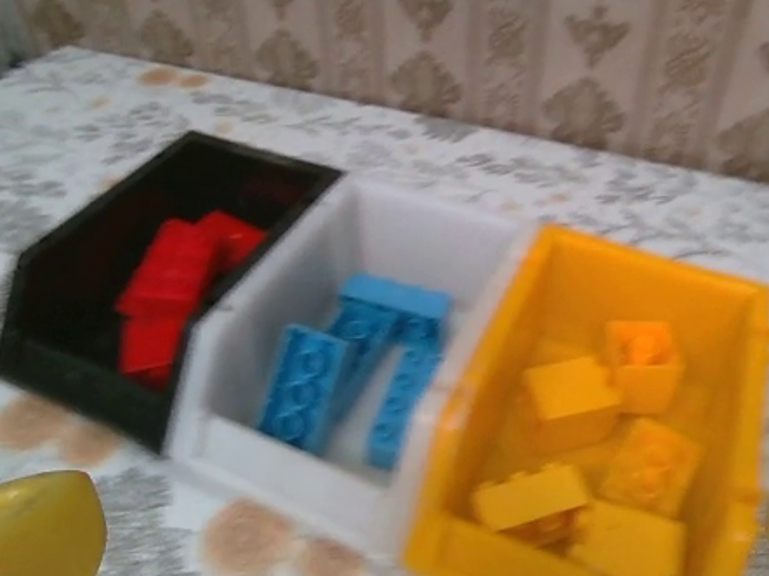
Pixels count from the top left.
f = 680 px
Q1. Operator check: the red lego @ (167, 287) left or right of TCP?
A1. For the red lego @ (167, 287), it's left.

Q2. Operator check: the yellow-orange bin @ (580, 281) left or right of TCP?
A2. For the yellow-orange bin @ (580, 281), it's right.

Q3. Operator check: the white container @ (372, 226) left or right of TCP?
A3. For the white container @ (372, 226), it's left.

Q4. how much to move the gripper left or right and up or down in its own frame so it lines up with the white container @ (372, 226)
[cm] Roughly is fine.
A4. In the tool frame, pointing the fingers straight at the white container @ (372, 226) calls for a shift of 3 cm to the left and 9 cm down.

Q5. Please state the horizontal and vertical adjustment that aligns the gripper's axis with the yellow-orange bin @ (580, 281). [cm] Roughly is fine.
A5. The gripper should go 8 cm to the right and 10 cm down.

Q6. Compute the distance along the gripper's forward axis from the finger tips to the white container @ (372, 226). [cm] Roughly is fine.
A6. 30 cm along the approach axis.

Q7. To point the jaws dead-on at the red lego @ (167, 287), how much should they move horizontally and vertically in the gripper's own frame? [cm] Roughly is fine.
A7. The sideways and vertical offset from the gripper's axis to the red lego @ (167, 287) is 14 cm to the left and 11 cm down.

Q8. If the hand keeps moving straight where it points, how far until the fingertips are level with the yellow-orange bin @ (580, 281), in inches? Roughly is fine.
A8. About 10 in.

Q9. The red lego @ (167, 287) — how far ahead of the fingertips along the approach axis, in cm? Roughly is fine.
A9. About 26 cm along the axis.

